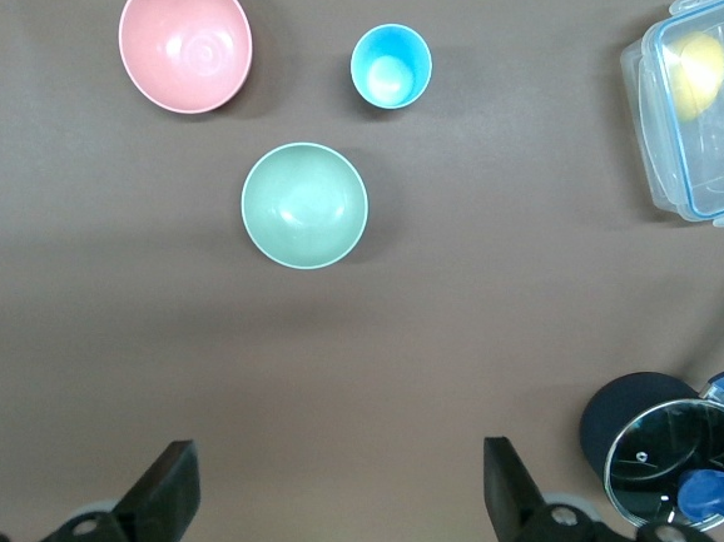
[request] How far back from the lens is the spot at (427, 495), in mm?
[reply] Approximately 651 millimetres.
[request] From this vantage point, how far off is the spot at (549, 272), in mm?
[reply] Approximately 574 millimetres.
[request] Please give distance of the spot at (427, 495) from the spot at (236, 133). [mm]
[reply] Approximately 525 millimetres.
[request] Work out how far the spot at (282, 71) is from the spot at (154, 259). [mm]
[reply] Approximately 270 millimetres.
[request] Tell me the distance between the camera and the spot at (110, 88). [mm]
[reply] Approximately 551 millimetres.
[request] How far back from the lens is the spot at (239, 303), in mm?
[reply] Approximately 603 millimetres.
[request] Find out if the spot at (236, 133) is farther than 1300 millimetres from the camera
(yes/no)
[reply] No.
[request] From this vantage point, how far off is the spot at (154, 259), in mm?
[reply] Approximately 595 millimetres.
